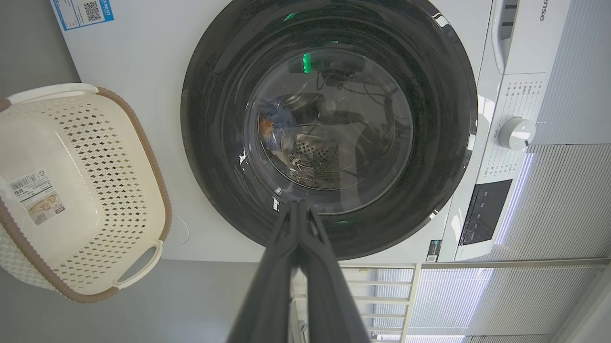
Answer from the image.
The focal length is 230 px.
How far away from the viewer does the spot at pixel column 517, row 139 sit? About 34.5 centimeters from the camera.
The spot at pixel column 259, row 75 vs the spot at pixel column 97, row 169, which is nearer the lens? The spot at pixel column 259, row 75 is closer.
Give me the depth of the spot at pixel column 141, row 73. I'd estimate 38.2 centimeters.
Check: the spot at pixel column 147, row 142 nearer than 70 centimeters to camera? Yes
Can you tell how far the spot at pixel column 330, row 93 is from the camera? Looks like 39.5 centimeters.
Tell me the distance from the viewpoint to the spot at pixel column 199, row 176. 40.2 centimeters or so.
